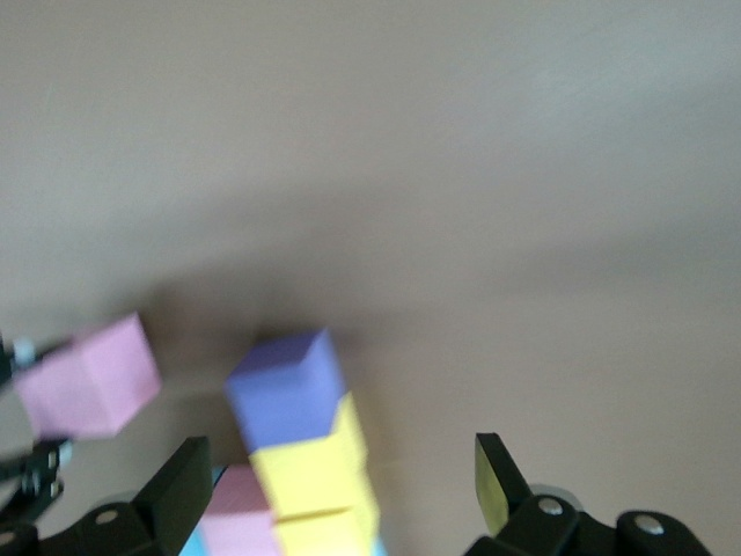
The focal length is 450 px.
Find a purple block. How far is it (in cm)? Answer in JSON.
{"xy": [286, 388], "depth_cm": 31.1}
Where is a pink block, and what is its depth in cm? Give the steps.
Location: (88, 387)
Endpoints: (72, 341), (109, 436)
Apparent size = √((109 - 72)² + (436 - 341)²) = 102 px
Real size ≈ 7.4 cm
Depth = focal length × real size / apparent size = 450 × 7.4 / 102 = 32.6 cm
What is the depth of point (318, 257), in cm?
34.2
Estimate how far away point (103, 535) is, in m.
0.096
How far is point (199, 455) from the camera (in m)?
0.139
